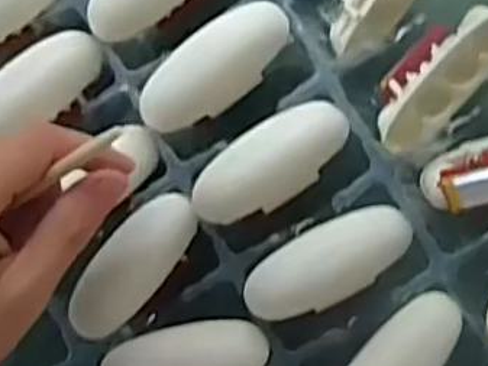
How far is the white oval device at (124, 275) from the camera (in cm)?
33.1
